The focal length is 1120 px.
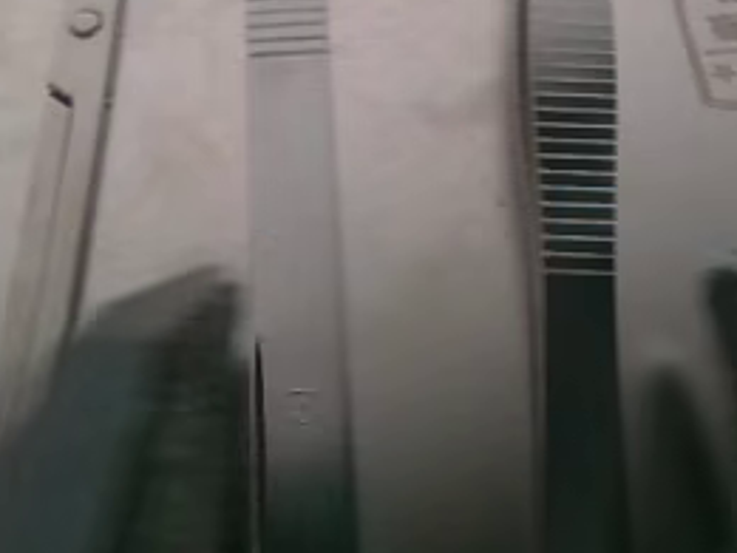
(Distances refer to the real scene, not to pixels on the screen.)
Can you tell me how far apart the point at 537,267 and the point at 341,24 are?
1.44 inches

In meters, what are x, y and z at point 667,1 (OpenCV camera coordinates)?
(0.034, -0.031, 0.125)

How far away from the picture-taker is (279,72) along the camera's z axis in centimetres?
12.2

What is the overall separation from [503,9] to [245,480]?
2.35 inches

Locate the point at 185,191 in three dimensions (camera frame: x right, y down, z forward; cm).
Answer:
(-1.9, -0.9, 11.5)

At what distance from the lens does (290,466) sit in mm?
104

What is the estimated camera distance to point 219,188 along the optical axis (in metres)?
0.116

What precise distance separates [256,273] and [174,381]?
0.091 ft

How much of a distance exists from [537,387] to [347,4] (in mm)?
49

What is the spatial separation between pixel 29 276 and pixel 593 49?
0.065 metres

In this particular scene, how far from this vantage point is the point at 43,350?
0.355 feet

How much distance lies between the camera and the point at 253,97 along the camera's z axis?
12.1cm

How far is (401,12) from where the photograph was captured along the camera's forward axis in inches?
4.95

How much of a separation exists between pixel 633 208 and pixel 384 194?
0.084 feet

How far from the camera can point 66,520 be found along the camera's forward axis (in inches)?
2.61

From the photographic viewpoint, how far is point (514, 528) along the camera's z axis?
0.102m

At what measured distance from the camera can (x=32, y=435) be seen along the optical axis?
77mm

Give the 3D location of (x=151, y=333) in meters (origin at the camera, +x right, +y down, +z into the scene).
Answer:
(-0.017, 0.004, 0.089)
